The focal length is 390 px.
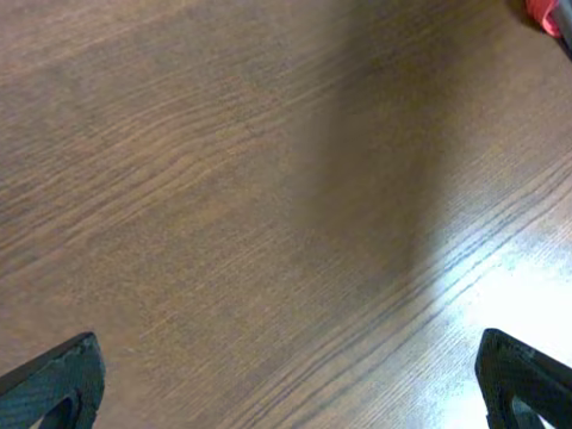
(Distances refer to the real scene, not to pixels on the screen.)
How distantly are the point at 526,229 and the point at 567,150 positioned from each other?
93 mm

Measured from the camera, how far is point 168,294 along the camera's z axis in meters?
0.228

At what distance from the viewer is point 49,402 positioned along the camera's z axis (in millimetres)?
76

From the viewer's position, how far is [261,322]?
0.238 meters

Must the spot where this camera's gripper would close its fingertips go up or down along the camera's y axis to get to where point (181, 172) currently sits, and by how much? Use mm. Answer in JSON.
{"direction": "up", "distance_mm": 60}

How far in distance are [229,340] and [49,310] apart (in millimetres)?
100

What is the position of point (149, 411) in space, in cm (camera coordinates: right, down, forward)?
(-7.5, 10.9, 21.3)

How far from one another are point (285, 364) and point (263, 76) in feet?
0.628

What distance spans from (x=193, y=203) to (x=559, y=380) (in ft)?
0.681

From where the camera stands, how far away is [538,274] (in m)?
0.297

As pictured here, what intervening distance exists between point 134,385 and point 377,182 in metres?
0.200

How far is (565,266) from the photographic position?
12.06 inches

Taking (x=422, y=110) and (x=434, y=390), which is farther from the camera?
(x=422, y=110)

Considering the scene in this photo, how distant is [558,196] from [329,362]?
0.241 meters

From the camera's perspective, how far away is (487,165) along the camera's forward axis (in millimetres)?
306

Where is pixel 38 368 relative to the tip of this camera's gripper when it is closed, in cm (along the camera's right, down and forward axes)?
(-4.8, -0.4, -2.1)

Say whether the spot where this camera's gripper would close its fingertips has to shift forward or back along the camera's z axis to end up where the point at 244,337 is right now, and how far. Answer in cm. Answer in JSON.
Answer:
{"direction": "forward", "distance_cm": 13.9}

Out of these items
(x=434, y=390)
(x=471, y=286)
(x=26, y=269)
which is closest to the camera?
(x=26, y=269)

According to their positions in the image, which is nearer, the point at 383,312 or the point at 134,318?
the point at 134,318

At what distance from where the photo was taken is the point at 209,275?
0.236m

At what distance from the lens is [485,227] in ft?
0.963

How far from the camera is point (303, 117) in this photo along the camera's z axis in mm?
272

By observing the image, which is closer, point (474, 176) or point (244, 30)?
point (244, 30)

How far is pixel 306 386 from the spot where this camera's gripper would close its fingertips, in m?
0.160

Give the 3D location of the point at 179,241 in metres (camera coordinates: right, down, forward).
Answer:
(-0.064, 0.016, 0.235)

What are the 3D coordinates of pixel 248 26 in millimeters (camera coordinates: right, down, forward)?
(-27, -134, 275)

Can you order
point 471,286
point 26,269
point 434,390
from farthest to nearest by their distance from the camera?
point 471,286
point 434,390
point 26,269
